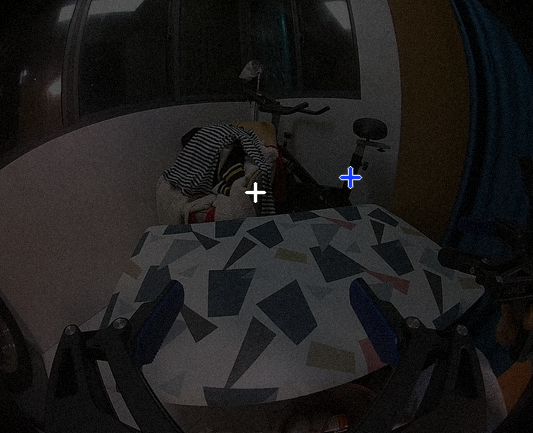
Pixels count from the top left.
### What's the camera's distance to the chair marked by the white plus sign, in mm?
861 millimeters

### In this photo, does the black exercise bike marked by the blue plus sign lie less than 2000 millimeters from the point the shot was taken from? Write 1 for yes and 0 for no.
1

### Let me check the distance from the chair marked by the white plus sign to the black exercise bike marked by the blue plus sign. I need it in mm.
607 millimeters

